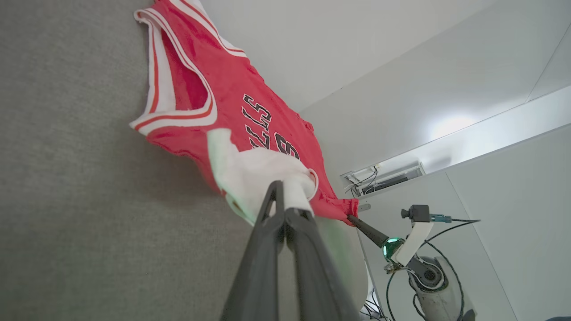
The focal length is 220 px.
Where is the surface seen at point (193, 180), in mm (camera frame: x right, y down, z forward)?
(-79, 23, 193)

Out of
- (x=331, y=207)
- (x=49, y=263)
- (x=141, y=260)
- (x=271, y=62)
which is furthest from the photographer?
(x=271, y=62)

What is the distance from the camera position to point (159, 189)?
0.167m

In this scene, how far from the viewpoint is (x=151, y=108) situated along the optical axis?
183 mm

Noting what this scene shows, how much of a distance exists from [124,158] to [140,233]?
2.10 inches

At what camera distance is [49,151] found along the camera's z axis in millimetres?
123

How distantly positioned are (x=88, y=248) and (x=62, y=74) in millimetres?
114

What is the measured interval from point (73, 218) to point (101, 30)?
0.151 meters

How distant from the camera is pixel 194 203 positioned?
18.8 centimetres

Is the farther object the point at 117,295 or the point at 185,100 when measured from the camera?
the point at 185,100

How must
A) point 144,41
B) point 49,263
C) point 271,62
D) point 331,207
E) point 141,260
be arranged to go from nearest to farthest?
point 49,263 → point 141,260 → point 144,41 → point 331,207 → point 271,62

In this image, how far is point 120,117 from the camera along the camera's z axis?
0.162 meters

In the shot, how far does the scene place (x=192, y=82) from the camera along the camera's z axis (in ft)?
0.756

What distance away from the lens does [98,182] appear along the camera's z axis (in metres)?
0.137

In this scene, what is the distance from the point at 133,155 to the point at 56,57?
81mm

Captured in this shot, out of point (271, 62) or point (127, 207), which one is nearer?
point (127, 207)

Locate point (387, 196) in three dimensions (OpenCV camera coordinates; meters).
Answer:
(0.693, 0.286, 1.469)

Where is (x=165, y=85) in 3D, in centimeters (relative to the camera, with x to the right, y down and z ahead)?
(-11.0, -6.4, 20.4)

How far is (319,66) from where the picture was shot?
0.651 m

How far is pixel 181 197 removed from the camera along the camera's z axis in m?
0.179

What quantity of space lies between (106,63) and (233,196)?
15.1 cm

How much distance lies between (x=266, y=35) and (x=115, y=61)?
420mm

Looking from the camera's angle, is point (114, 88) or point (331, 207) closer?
point (114, 88)
